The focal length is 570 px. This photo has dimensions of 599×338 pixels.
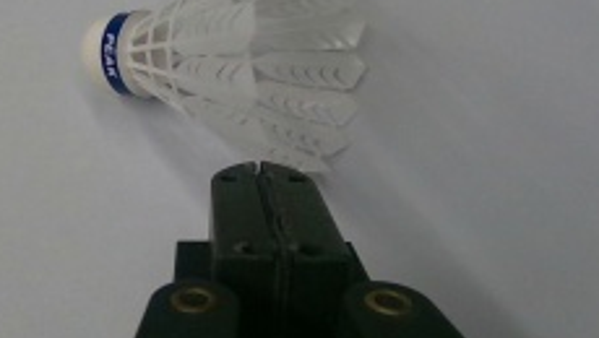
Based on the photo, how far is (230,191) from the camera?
99mm

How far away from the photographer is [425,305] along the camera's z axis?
0.076 metres

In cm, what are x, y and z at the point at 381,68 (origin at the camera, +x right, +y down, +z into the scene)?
(2.3, -3.0, 17.3)

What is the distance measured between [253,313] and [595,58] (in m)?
0.134

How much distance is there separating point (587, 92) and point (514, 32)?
2.6 cm

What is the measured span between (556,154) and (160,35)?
10.7cm

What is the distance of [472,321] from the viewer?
0.141 m

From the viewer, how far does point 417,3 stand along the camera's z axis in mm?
182

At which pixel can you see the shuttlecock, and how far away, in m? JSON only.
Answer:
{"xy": [235, 66], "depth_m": 0.120}

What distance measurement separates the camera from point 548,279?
145 millimetres

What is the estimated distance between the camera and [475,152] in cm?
16.0

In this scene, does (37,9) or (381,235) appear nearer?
(381,235)

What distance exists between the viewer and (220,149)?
0.538ft

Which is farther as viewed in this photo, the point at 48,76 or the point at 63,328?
the point at 48,76

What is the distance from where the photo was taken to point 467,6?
18.0 cm

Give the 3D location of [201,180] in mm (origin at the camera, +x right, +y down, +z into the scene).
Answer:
(-28, 3, 160)
